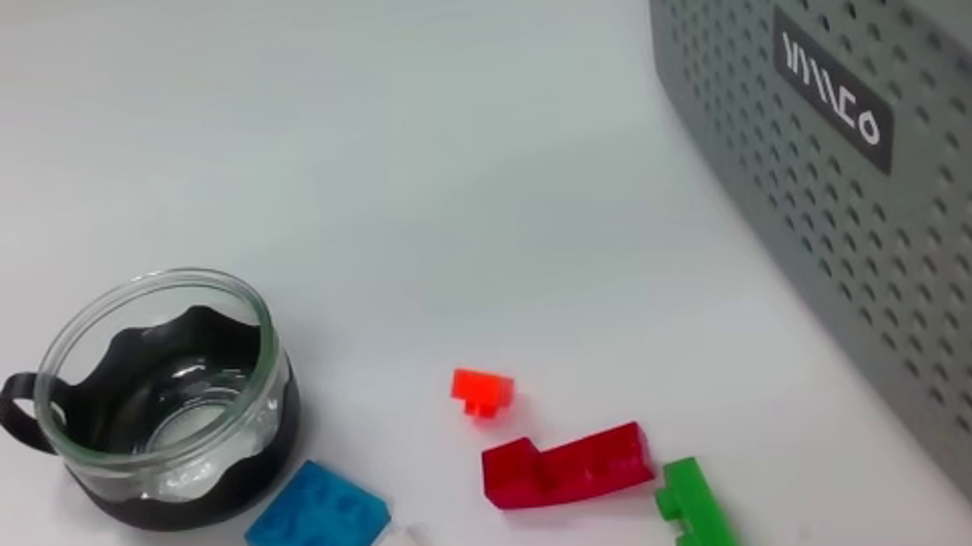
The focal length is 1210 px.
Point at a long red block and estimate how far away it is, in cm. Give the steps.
Position in the image: (605, 462)
Edge pixels: (485, 479), (646, 456)
Apparent size = √((646 - 485)² + (479 - 456)²) = 163 px
True size ≈ 4.7 cm
Distance from the camera = focal length · true size / apparent size = 1210 · 4.7 / 163 = 34.9 cm
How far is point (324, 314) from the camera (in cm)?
43.5
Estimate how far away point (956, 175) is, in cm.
27.6
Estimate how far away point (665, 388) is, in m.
0.384
